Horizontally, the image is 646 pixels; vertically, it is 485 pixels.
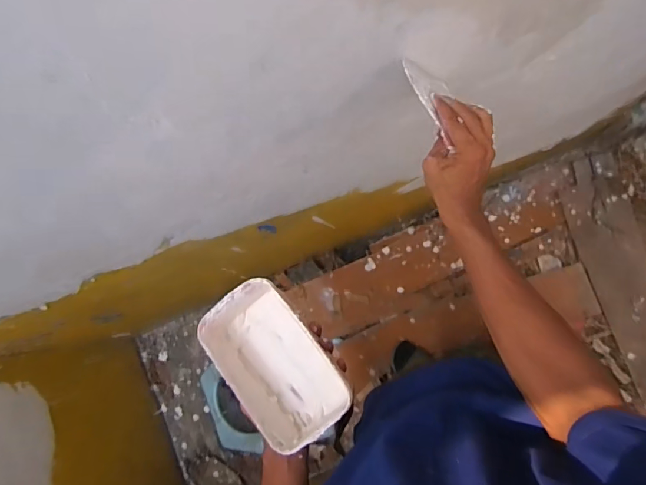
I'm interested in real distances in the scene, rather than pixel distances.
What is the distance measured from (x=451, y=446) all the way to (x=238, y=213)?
1.698 feet

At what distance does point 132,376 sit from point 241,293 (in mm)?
1078

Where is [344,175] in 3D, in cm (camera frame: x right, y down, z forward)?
(3.8, -11.8, 81.2)

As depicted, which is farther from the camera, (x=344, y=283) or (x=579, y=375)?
(x=344, y=283)

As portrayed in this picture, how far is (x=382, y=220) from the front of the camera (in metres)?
1.471

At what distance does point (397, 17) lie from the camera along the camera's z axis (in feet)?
1.425

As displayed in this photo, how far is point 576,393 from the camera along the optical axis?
0.401m

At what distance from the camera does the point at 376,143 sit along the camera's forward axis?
760 millimetres

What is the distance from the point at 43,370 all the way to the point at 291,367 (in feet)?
2.979

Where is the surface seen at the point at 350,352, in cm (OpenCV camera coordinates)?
(8.4, 33.3, 138.0)

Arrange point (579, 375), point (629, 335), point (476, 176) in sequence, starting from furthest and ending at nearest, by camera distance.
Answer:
point (629, 335)
point (476, 176)
point (579, 375)

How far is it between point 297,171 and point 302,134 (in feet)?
0.368

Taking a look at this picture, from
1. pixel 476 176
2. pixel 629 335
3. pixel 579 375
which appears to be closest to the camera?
pixel 579 375

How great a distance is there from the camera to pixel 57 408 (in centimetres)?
121.8

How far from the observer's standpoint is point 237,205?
2.493 ft

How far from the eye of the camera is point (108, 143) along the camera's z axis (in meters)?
0.468

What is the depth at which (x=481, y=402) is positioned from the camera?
50.1 centimetres

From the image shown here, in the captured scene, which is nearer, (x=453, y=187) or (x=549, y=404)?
(x=549, y=404)

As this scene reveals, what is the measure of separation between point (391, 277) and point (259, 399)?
0.945 metres

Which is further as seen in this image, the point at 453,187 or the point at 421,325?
the point at 421,325

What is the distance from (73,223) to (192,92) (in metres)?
0.289

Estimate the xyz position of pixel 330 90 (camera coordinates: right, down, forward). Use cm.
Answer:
(0.8, -17.0, 52.0)

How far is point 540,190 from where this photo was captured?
4.633 ft
